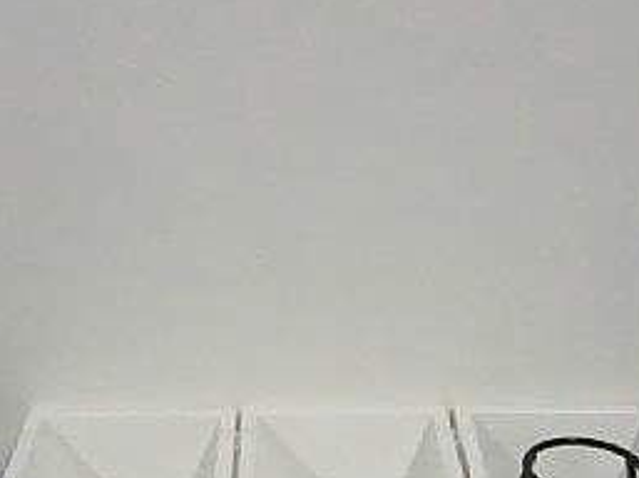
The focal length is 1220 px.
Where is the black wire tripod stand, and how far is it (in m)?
(528, 476), 0.917 m
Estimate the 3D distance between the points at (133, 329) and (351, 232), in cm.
17.2
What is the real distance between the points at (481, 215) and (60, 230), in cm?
29.3
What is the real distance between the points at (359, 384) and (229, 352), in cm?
9.9
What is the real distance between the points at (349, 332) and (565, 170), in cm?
19.0
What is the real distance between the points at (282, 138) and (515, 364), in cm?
23.9
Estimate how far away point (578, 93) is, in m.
0.82
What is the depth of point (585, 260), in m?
0.87
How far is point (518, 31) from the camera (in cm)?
80.8
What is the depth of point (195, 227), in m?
0.86
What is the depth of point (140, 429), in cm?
90.5
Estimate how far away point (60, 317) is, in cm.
87.9
